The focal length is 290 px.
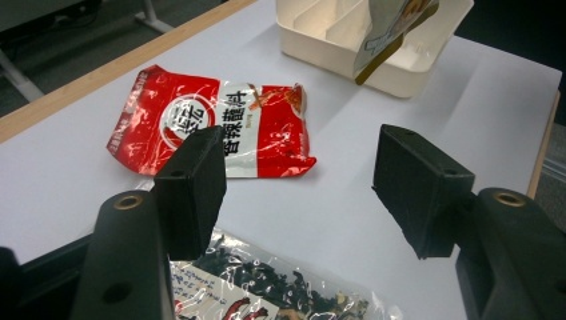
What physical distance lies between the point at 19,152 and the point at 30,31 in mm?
1907

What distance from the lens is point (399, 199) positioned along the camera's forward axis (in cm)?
9.4

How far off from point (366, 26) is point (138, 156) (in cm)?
40.2

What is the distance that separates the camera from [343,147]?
0.34 m

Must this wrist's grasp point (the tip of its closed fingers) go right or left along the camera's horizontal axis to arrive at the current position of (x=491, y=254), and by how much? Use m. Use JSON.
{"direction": "right", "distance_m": 0.039}

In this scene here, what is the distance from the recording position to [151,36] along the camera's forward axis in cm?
170.4

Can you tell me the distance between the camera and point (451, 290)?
0.803ft

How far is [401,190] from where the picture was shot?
0.09m

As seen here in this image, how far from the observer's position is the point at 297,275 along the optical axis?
238 millimetres

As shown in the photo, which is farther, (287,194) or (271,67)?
(271,67)

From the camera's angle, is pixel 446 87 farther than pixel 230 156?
Yes

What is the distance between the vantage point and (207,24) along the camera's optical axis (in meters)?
0.54

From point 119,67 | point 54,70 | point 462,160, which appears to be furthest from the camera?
point 54,70

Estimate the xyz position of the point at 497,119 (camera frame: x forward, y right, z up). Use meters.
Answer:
(0.372, 0.278, 0.053)

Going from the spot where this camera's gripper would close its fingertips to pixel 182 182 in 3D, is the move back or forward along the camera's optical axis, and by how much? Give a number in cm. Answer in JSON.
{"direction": "back", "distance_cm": 3.3}

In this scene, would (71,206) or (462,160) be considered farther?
(462,160)

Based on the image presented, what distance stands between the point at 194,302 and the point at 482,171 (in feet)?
1.06

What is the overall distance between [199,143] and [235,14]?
51.3 centimetres

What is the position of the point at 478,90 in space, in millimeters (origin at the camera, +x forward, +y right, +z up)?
(407, 277, 100)

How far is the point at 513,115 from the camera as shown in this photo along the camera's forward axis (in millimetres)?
377

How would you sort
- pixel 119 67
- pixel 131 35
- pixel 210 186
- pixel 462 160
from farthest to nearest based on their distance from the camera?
pixel 131 35 > pixel 119 67 > pixel 462 160 > pixel 210 186

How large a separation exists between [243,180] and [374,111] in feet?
0.64

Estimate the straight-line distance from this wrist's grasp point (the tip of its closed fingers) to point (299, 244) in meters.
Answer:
0.18

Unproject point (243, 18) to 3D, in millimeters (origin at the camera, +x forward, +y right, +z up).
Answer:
(521, -71, 257)

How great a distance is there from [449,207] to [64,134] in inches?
16.08

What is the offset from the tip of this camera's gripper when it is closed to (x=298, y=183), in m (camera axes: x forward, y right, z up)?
(0.200, 0.012, -0.029)

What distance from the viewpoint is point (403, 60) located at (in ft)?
1.45
